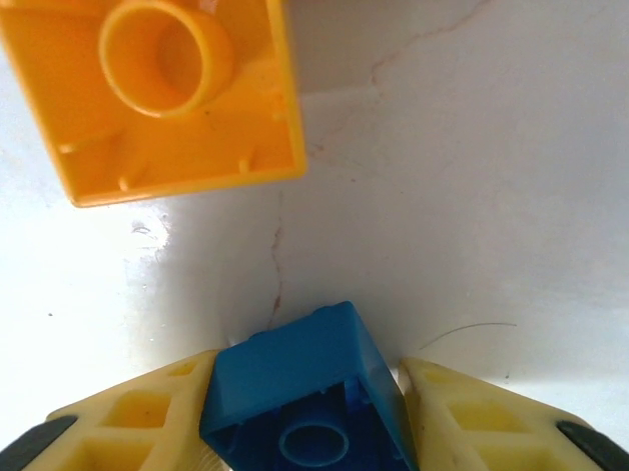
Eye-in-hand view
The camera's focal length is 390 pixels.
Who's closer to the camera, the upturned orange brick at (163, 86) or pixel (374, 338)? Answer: The upturned orange brick at (163, 86)
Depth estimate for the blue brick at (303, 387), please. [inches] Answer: 2.7 inches
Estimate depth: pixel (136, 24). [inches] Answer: 2.0 inches
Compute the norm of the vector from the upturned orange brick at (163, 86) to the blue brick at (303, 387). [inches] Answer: 2.2 inches
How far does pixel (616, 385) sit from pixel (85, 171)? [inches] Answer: 5.0 inches
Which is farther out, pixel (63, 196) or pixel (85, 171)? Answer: Pixel (63, 196)
